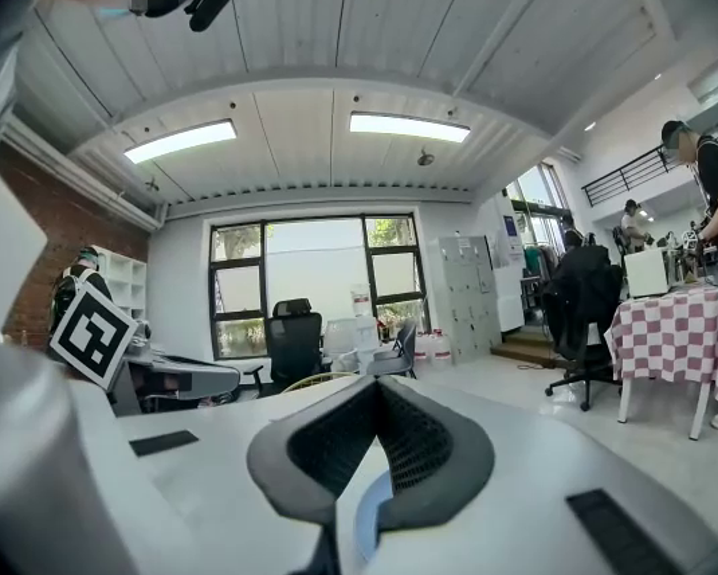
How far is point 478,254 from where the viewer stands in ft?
8.983

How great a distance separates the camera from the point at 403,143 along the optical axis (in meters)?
2.092

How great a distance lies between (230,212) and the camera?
279.4 cm

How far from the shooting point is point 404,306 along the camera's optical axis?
332.2cm

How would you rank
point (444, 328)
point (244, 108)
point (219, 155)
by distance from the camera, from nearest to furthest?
point (244, 108)
point (219, 155)
point (444, 328)

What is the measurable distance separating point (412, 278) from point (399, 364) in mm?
1891

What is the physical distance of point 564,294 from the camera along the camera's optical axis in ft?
3.199

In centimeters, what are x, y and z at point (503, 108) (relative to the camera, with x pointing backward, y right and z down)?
(-131.8, 142.8, -181.3)

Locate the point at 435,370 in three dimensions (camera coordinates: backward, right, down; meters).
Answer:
(-2.474, 0.986, 1.098)

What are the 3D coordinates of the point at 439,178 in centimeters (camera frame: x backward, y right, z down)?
(-288.4, 128.4, -177.6)

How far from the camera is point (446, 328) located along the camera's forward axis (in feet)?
8.840

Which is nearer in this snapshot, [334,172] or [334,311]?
[334,172]

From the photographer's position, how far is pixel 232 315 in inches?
118.01

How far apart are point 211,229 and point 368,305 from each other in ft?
9.431

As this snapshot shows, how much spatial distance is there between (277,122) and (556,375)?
3.731 m

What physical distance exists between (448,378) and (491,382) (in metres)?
0.508

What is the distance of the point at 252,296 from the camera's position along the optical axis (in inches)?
120.66

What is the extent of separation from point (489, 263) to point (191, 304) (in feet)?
14.931

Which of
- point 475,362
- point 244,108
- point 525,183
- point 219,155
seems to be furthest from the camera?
point 525,183

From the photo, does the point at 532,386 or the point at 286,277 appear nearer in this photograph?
the point at 532,386

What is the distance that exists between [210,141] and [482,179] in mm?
3829

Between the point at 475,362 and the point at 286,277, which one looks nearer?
the point at 475,362

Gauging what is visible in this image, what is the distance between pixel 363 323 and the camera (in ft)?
8.322
